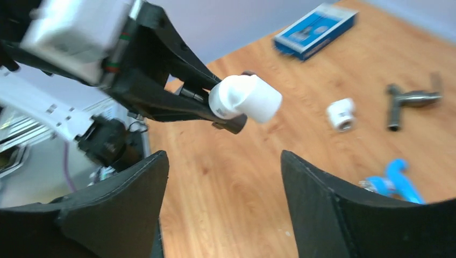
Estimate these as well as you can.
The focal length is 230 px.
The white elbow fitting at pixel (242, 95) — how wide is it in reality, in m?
Roughly 0.033m

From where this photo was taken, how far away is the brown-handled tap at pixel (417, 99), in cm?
Roughly 41.0cm

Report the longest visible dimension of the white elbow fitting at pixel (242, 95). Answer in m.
Roughly 0.069m

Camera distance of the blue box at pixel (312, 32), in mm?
Roughly 596mm

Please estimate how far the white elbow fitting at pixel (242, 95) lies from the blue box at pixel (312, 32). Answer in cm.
Roughly 50.6cm

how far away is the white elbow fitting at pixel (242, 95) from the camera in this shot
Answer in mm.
Roughly 192mm

